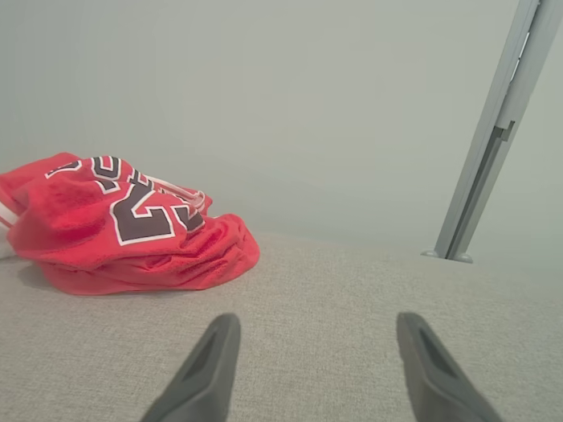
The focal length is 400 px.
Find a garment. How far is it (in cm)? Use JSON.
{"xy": [116, 230], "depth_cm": 29.3}
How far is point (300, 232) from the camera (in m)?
0.782
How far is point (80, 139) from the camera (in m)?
0.688
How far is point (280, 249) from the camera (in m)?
0.434
